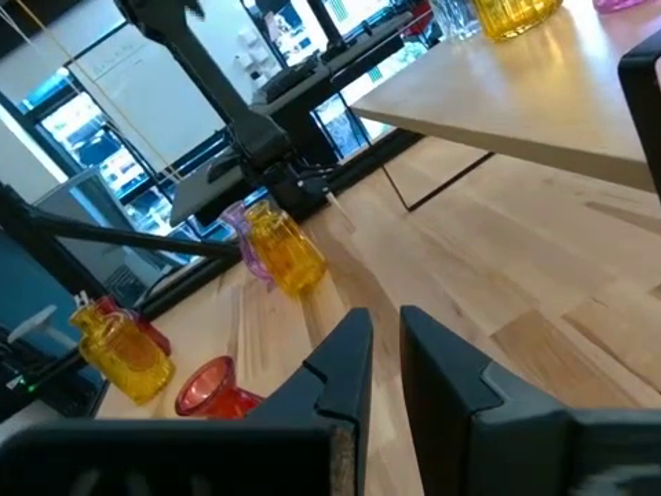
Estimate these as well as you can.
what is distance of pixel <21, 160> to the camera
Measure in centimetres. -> 308.6 cm
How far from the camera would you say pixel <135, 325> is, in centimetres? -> 54.9 cm
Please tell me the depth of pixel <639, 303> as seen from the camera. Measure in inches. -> 10.4 in
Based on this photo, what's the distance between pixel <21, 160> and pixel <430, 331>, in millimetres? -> 3729 mm
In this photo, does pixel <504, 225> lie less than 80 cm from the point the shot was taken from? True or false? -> True
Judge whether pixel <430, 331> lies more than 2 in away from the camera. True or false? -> True
